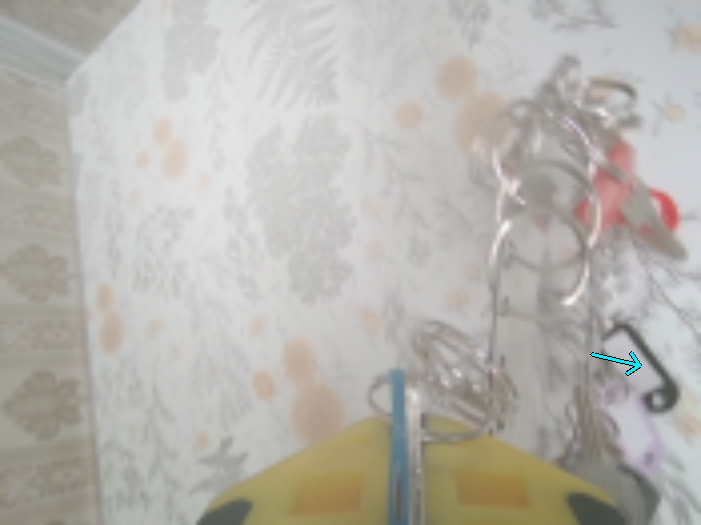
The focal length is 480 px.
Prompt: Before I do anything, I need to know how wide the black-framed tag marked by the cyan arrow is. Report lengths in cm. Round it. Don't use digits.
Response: Two centimetres

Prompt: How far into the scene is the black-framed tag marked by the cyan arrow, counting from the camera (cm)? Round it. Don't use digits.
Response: Twenty-three centimetres

